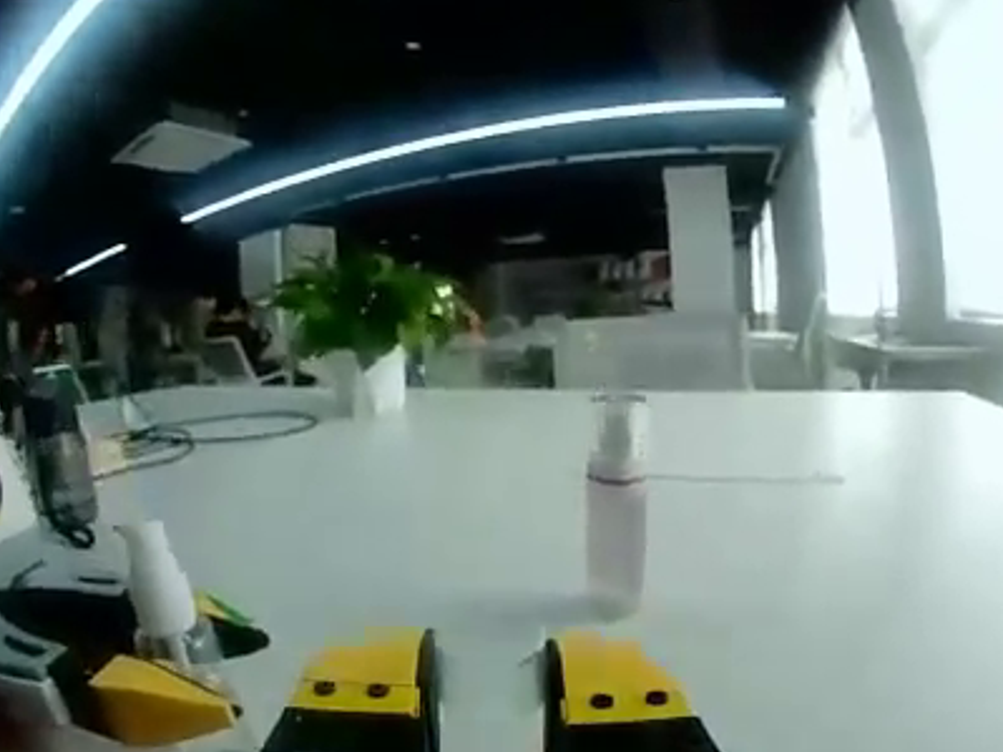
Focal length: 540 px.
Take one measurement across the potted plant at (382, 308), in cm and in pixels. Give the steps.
Real span ≈ 25.0 cm
Opposite edges: (322, 361), (425, 272)
Apparent span = √((425 − 322)² + (361 − 272)²) = 136 px
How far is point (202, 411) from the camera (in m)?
1.136
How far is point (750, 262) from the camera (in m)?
4.888
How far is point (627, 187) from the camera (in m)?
4.868
